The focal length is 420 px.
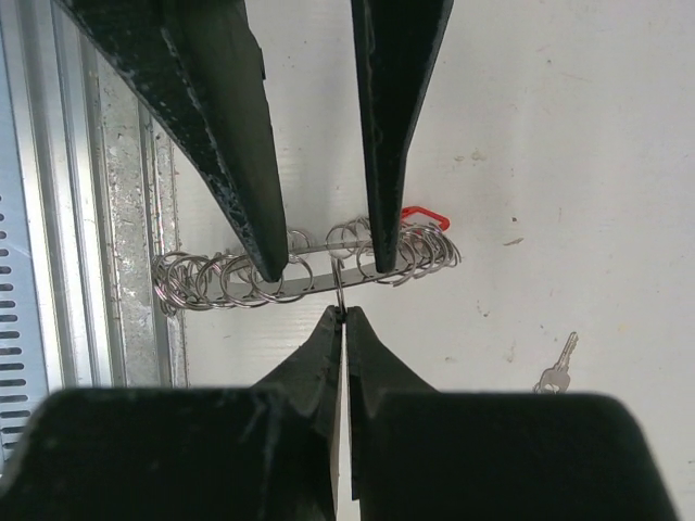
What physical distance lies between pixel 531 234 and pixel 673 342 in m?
0.159

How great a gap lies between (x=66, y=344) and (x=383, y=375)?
0.272 meters

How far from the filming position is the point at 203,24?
0.256 ft

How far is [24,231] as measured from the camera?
260 mm

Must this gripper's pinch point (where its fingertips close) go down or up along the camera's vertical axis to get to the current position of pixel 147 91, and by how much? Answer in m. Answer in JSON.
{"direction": "up", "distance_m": 0.049}

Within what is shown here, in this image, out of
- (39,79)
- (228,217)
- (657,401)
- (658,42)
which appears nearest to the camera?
(228,217)

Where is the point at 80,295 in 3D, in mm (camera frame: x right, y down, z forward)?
(-174, 21, 272)

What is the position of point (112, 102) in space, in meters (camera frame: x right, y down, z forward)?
(-0.146, -0.099, 0.258)

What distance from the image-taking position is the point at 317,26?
0.265m

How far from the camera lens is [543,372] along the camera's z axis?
32.7cm

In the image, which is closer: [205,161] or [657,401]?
[205,161]

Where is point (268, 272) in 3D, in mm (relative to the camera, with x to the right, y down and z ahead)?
(-22, 3, 113)

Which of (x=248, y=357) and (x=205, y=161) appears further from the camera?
(x=248, y=357)

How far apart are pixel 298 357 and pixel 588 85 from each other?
0.308 meters

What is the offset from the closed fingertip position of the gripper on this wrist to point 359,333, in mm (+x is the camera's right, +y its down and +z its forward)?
(4, 1, -37)

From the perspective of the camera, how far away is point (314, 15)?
264mm

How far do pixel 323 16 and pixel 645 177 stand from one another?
261mm

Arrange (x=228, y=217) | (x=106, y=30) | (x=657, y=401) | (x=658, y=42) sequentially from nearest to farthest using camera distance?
(x=106, y=30)
(x=228, y=217)
(x=658, y=42)
(x=657, y=401)

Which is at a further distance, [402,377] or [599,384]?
[599,384]

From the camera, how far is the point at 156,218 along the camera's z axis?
27.2 centimetres

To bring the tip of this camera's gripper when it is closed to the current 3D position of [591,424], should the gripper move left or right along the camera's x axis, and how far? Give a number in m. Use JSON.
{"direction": "right", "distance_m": 0.020}

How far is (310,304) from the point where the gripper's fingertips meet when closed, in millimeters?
146

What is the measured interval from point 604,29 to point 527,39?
0.191 ft

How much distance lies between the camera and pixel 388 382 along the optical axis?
0.267 feet

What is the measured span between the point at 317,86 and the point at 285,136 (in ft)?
0.125

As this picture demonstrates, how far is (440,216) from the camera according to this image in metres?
0.295

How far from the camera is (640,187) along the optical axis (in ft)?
1.032
